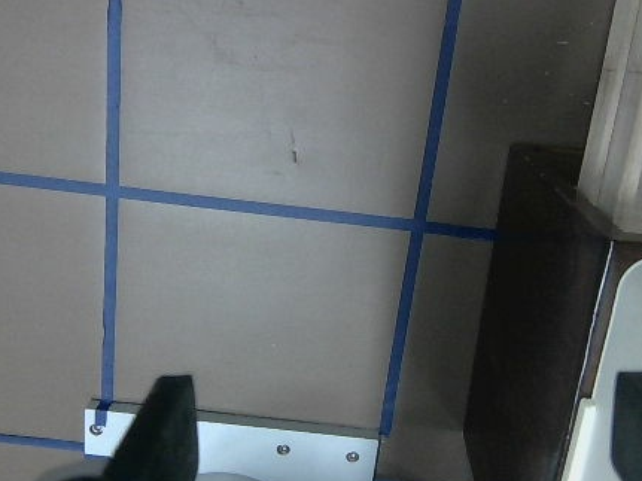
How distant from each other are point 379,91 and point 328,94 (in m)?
0.037

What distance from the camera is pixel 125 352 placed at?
0.590 meters

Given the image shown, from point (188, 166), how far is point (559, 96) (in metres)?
0.282

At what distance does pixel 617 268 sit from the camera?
317 millimetres

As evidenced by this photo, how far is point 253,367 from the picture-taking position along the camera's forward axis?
23.18 inches

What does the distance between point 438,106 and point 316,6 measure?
0.114 metres

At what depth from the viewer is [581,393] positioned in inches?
13.44

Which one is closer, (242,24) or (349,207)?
(242,24)

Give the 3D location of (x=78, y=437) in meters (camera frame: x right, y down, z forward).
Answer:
(-0.210, 0.170, 0.621)

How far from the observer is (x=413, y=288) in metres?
0.558

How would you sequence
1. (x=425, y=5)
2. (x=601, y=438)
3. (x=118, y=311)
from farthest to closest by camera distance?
(x=118, y=311)
(x=425, y=5)
(x=601, y=438)

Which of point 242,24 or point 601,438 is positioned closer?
point 601,438

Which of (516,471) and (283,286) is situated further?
(283,286)

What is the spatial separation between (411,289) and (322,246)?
0.080 meters

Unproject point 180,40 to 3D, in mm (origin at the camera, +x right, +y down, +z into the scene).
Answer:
(-101, -144, 502)

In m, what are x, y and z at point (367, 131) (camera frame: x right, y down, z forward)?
(0.035, -0.081, 0.517)

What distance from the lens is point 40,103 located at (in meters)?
0.522

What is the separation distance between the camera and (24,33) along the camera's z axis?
1.658 feet

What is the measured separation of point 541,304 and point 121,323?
0.341m

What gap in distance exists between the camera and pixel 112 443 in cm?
61.1

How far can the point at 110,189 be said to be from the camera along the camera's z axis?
0.543 metres

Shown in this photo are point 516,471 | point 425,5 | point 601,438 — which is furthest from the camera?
point 425,5

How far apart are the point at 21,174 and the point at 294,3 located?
24.6 centimetres
